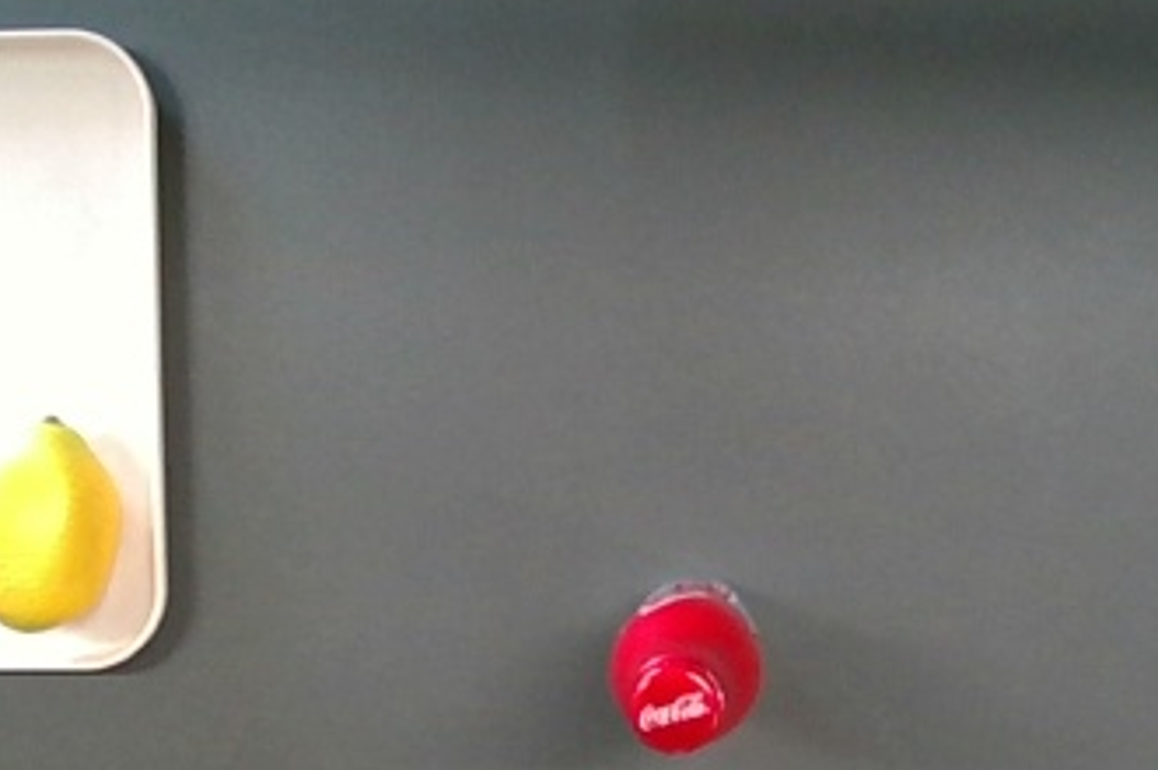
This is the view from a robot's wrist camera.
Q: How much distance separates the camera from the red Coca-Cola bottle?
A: 41.5 centimetres
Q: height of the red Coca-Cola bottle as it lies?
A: 15.4 centimetres
